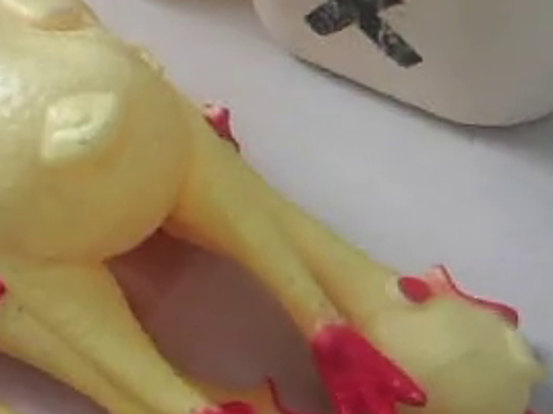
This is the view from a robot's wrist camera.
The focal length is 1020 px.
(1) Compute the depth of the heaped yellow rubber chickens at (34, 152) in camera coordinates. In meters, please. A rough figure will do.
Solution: 0.28 meters
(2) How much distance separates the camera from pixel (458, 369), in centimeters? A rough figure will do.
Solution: 33 centimeters
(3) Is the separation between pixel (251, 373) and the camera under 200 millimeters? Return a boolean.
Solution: False
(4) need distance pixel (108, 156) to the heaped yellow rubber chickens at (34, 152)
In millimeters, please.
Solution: 21 millimeters
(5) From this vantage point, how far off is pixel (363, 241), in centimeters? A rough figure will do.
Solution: 40 centimeters
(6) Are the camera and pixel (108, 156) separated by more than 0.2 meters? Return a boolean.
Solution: True
